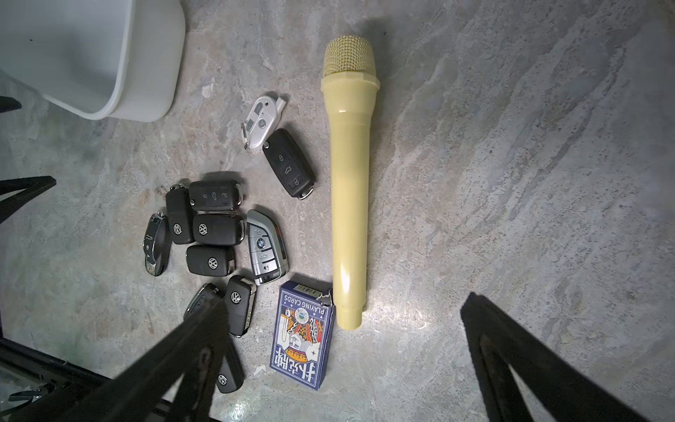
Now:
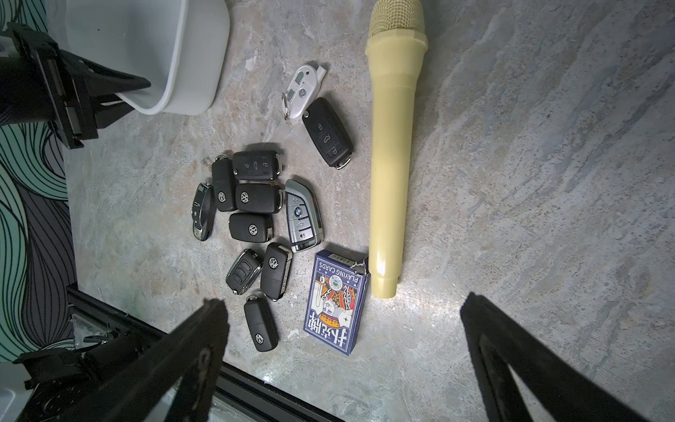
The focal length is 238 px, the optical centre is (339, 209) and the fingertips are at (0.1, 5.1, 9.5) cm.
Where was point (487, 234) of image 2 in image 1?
[444, 260]
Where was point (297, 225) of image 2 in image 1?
[260, 257]
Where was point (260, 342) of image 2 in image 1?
[223, 383]
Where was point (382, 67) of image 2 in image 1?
[336, 106]
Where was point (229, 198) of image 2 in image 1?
[185, 230]
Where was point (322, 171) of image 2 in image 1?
[285, 201]
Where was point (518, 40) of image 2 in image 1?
[461, 83]
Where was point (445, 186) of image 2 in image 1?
[405, 215]
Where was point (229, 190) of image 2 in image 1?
[186, 222]
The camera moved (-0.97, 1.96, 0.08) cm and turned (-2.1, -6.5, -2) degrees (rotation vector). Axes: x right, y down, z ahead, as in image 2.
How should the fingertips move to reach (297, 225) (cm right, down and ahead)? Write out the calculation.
Same point in image 1: (260, 257)
Lens distortion: small, but non-square pixels can throw off triangulation
Estimated depth ≈ 26.8 cm
Right of the camera = (x − centre x) × depth ÷ focal length = (297 − 339) × 26.8 ÷ 238 = -4.7 cm
Down from the camera = (y − centre y) × depth ÷ focal length = (225 − 209) × 26.8 ÷ 238 = 1.8 cm
Offset = (right, down, depth) − fingertips = (-4.7, 1.8, 26.8) − (0.1, 5.1, 9.5) = (-4.8, -3.3, 17.3) cm
Between the fingers? no
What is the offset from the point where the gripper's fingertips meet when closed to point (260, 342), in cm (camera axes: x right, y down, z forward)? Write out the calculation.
Same point in image 1: (223, 383)
Lens distortion: small, but non-square pixels can throw off triangulation
Estimated depth ≈ 29.3 cm
Right of the camera ≈ -9.8 cm
Down from the camera ≈ 15.4 cm
Offset = (right, down, depth) − fingertips = (-9.8, 15.4, 29.3) − (0.1, 5.1, 9.5) = (-9.9, 10.3, 19.8) cm
Between the fingers? no
